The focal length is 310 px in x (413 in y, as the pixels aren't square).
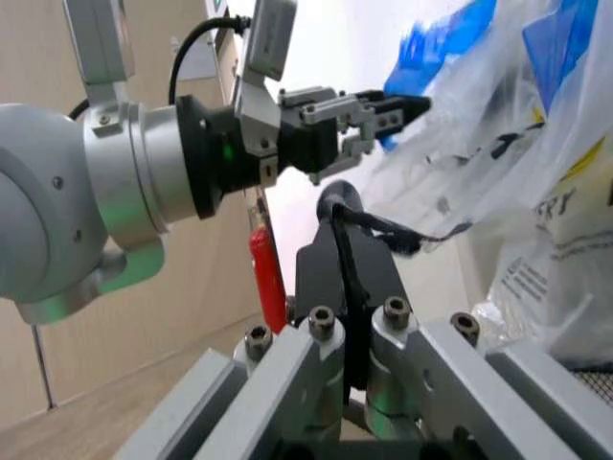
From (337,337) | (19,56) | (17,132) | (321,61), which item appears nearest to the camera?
(337,337)

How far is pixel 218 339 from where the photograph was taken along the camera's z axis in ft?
5.856

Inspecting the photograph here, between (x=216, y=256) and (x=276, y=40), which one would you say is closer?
(x=276, y=40)

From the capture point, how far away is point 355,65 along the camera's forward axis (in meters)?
0.571

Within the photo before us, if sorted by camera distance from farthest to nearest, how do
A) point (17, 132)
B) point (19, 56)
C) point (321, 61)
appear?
1. point (19, 56)
2. point (321, 61)
3. point (17, 132)

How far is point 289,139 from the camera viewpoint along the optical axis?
0.693 feet

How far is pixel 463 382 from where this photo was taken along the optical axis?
62 millimetres

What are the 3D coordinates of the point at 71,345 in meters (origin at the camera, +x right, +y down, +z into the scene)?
(-1.168, 0.429, 1.559)

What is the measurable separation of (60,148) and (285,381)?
19.2 centimetres

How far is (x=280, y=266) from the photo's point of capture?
1.010 m

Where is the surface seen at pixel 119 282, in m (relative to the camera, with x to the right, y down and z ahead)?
(-0.130, 0.027, 0.220)

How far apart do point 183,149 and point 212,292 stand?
175.4cm

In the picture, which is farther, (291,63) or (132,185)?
(291,63)

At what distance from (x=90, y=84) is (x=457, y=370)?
0.722 feet

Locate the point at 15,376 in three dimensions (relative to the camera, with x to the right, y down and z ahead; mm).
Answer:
(-1364, 513, 1470)

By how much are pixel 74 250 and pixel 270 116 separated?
138 mm

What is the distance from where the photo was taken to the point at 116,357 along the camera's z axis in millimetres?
1637

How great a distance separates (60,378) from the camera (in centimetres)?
153.4

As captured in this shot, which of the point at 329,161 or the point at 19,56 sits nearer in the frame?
the point at 329,161

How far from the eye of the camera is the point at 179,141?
200 mm

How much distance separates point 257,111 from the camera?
0.206 meters

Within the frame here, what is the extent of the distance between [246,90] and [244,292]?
1.800 meters

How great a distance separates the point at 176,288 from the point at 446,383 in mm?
1885
